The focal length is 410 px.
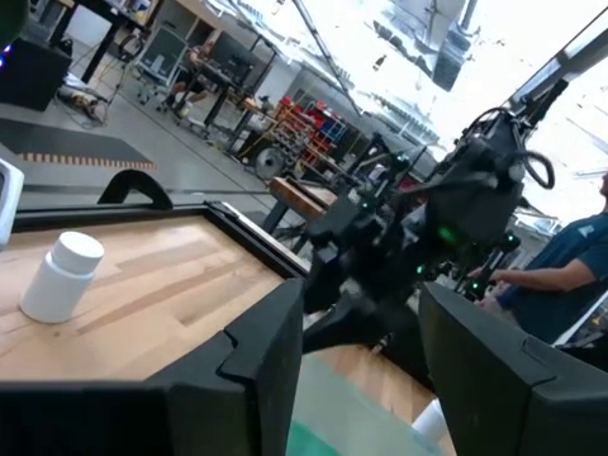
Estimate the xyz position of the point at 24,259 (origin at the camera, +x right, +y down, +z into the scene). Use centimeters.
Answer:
(-25.9, 2.9, 39.3)

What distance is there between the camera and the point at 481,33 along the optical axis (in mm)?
4035

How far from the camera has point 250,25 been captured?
488.0 cm

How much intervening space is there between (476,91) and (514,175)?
189.86 inches

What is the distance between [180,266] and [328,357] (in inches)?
9.99

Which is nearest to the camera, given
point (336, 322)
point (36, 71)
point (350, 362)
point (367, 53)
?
point (336, 322)

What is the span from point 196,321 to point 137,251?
13.8 centimetres

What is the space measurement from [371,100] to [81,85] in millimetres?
3014

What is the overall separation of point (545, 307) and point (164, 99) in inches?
183.71

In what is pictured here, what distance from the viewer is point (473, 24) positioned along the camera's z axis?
3.969 meters

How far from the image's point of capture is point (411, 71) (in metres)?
4.715

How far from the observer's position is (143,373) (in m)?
0.354

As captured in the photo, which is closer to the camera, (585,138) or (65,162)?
(65,162)

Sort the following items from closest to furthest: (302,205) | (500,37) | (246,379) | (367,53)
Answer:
(246,379)
(302,205)
(500,37)
(367,53)

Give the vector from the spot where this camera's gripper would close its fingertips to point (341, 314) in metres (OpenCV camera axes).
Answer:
(0.015, 0.052, 0.232)

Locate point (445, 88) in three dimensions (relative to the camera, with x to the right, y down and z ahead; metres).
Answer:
(1.635, -1.616, 4.647)

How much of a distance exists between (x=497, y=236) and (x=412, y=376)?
0.511 m

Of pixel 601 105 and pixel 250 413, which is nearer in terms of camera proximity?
pixel 250 413

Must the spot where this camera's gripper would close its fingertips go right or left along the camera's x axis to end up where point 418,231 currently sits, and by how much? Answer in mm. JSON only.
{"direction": "right", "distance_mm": 77}

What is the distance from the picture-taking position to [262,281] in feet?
2.335

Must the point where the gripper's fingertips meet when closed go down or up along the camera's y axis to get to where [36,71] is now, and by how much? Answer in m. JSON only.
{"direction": "up", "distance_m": 1.226}

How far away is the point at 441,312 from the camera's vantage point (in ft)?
0.291

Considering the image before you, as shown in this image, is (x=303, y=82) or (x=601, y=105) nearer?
(x=601, y=105)

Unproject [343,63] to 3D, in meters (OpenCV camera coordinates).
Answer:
(0.479, -1.943, 4.848)

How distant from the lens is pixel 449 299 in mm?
91

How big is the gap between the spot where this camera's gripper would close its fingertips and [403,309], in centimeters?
22.9

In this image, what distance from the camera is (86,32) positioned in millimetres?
4059
